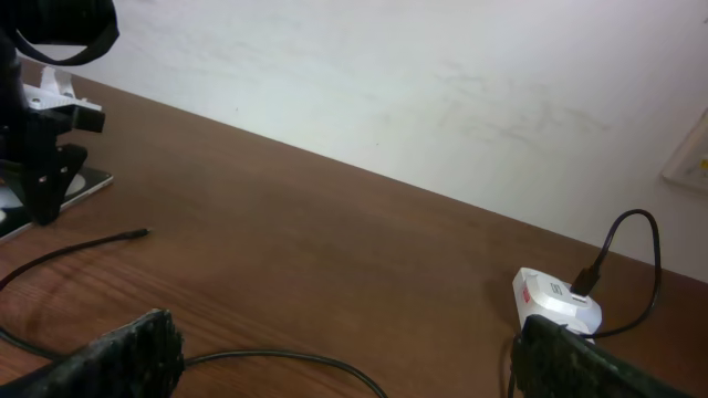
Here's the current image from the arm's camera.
[INFO] the white adapter horizontal offset from tool tip: right by 18 centimetres
[INFO] fingertip plane to the white adapter: 20 centimetres
